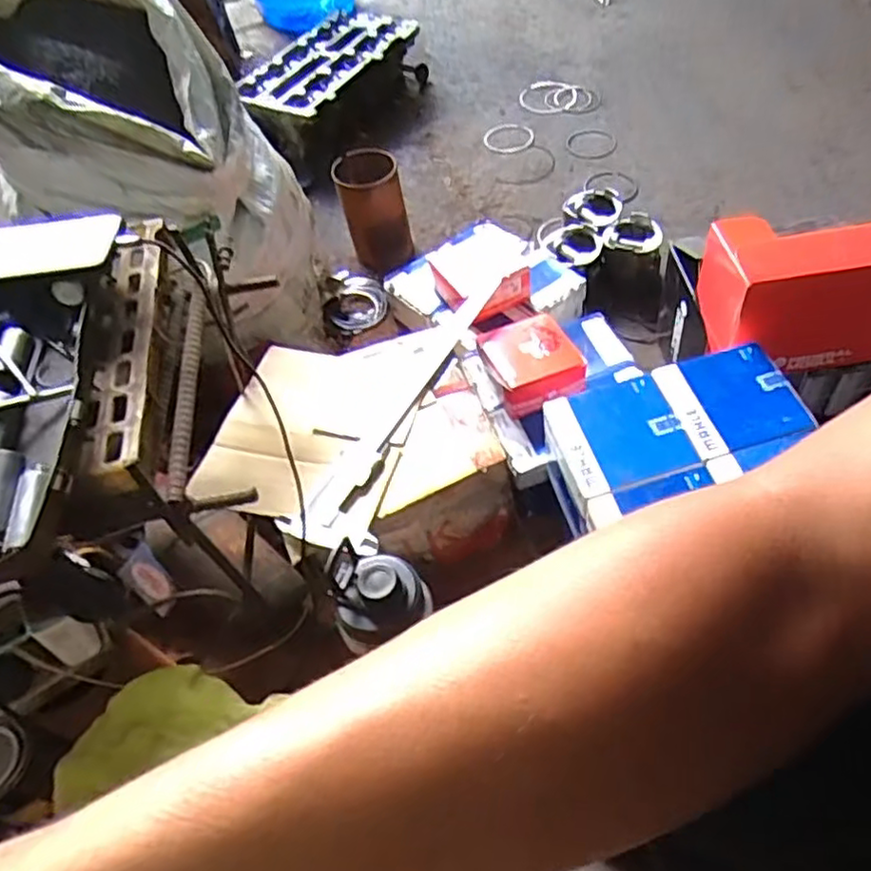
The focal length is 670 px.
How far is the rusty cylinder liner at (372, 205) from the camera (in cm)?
112.3
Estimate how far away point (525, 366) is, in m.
0.80
